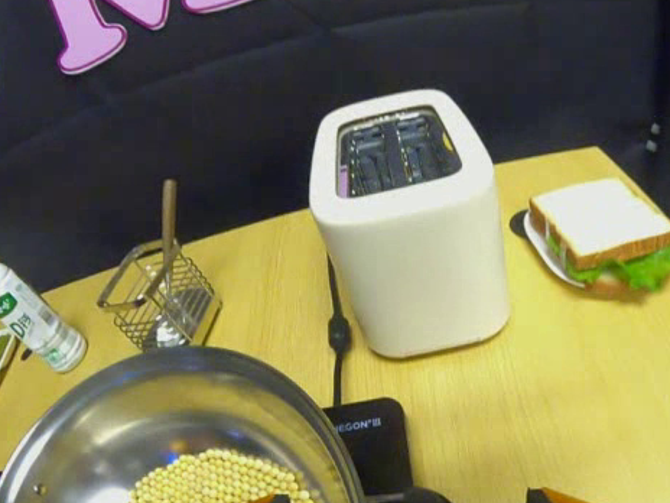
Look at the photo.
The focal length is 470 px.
sandwich (x, y): column 607, row 236
pixel of the white toaster: column 410, row 221
